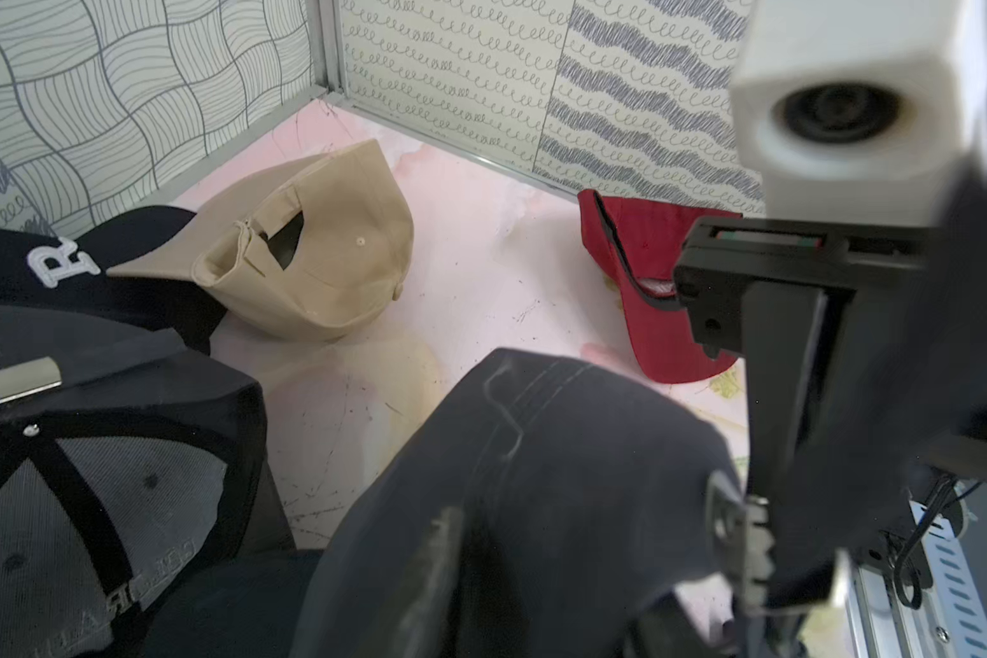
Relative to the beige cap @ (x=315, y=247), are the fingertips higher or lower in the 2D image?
In the 2D image, the fingertips appear lower than the beige cap @ (x=315, y=247).
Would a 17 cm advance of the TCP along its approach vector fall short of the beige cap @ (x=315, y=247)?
Yes.
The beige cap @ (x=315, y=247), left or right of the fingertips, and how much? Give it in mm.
206 mm to the left to line up with the beige cap @ (x=315, y=247).
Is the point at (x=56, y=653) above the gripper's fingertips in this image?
No.
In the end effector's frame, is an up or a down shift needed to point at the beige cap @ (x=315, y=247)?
In the gripper's frame, pointing straight at the beige cap @ (x=315, y=247) requires the gripper to move down.
